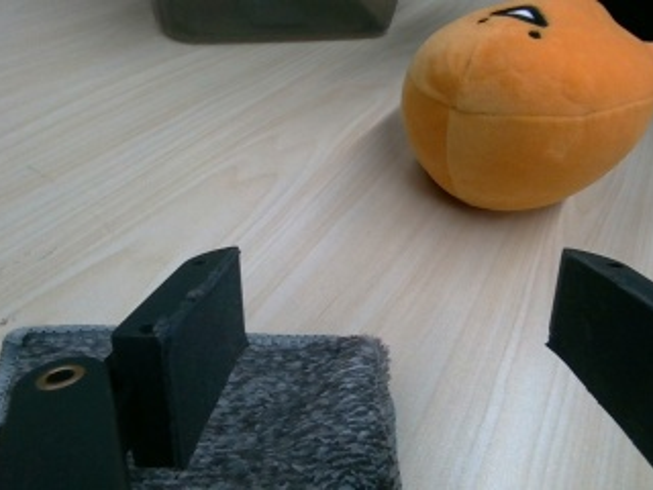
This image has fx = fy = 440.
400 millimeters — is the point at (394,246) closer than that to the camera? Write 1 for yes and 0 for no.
1
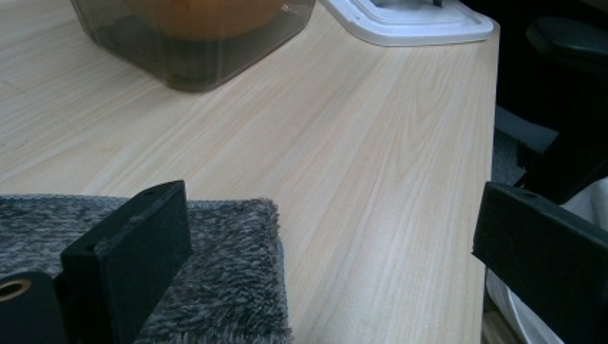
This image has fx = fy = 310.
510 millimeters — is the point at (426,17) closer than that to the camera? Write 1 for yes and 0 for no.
1
